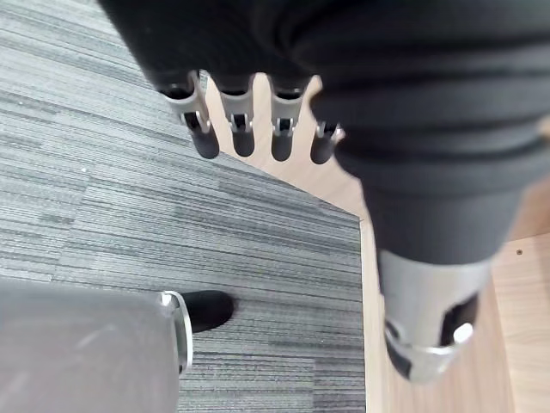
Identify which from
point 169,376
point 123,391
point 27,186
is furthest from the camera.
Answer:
point 27,186

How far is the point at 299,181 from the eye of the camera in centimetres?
52.5

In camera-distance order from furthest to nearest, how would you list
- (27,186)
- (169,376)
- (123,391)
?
(27,186), (169,376), (123,391)

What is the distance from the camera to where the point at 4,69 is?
1.566 ft

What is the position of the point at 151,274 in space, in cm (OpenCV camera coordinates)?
(-22.5, 10.6, 45.1)

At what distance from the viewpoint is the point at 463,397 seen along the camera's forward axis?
50.9 centimetres

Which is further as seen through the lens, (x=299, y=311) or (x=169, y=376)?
(x=299, y=311)

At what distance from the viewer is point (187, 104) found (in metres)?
0.117

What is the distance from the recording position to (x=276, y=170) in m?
0.514

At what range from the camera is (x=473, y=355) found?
1.790 ft

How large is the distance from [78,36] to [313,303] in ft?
2.460

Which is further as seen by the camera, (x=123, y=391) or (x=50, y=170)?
(x=50, y=170)

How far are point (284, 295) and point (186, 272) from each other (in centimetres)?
19.5

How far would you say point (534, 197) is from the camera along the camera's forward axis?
410mm

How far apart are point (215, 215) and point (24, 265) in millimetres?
300

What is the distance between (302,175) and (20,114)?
522mm

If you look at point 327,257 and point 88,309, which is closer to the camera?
point 88,309

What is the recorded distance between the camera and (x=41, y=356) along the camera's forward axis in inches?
3.83

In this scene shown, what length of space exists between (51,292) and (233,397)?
422mm

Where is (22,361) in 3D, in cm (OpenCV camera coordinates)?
(-9.4, 5.4, 9.2)

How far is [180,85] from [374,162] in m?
0.084

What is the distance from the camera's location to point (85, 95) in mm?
512

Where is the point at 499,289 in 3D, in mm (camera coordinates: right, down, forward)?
(521, 182, 612)
